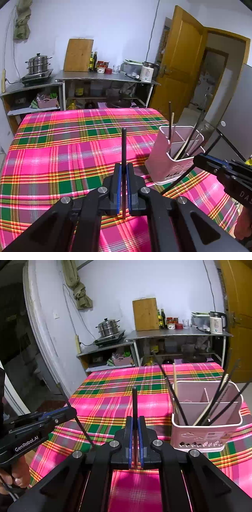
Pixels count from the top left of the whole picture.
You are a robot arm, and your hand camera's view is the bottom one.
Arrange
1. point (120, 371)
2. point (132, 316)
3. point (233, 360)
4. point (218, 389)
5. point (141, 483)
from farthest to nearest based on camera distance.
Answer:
point (132, 316) > point (233, 360) > point (120, 371) > point (141, 483) > point (218, 389)

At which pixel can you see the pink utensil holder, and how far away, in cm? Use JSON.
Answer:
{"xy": [206, 434], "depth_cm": 17.5}

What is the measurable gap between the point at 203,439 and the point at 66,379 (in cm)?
145.4

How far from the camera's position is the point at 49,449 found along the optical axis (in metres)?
0.327

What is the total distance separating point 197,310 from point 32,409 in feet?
11.040

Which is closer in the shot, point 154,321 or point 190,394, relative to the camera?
point 190,394

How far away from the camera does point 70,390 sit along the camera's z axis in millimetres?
1405

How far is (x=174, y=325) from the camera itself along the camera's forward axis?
48.66 inches

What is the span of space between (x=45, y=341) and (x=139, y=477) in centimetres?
139.7

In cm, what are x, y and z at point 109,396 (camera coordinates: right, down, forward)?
(-6.7, 4.2, 49.3)

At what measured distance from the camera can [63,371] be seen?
126.6cm

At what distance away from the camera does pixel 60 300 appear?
3.333 ft

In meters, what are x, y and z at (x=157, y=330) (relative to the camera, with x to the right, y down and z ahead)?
(0.373, -0.665, 1.293)

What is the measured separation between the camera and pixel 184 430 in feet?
0.608

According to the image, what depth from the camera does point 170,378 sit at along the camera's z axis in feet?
1.608

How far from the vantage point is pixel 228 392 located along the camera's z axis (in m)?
0.198

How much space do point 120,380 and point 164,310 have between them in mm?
1283
